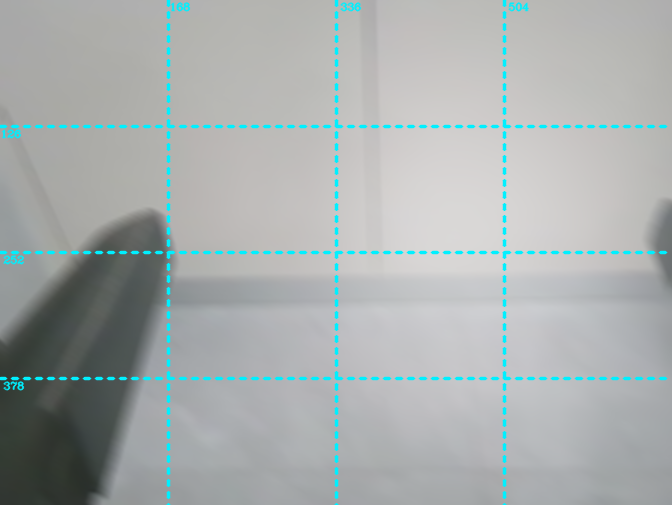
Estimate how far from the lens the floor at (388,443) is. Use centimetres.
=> approx. 82.2 cm
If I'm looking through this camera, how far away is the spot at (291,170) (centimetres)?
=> approx. 77.0 cm
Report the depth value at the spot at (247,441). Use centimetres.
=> approx. 83.6 cm
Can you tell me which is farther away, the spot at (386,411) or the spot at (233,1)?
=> the spot at (386,411)
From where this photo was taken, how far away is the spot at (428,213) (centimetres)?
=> approx. 80.9 cm
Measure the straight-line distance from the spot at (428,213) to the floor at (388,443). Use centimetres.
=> approx. 29.4 cm
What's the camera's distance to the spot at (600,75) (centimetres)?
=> approx. 66.8 cm
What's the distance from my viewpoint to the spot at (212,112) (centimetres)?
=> approx. 71.6 cm
